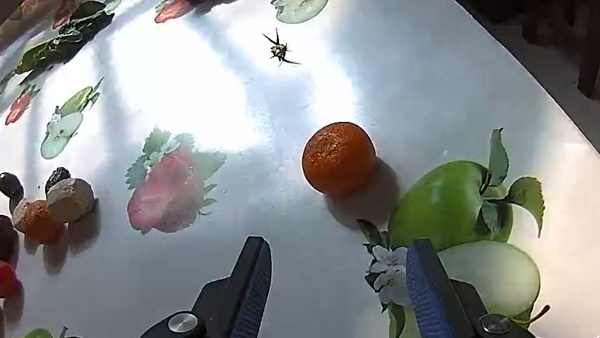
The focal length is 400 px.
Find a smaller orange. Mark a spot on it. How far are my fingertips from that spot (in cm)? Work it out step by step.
Where the fingertips would meet: at (338, 253), depth ≈ 12.9 cm
Smaller orange: at (339, 160), depth ≈ 17.0 cm
Forward = object depth - fingertip depth = 17.0 - 12.9 = 4.1 cm
Right of the fingertips ≈ 0.1 cm
Down from the fingertips ≈ -3.0 cm
Total distance = sqrt(forward^2 + right^2 + down^2) = sqrt(4.1^2 + 0.1^2 + (-3.0)^2) = 5.1 cm
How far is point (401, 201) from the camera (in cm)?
17.1
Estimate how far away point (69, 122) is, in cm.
32.1
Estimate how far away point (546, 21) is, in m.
1.199
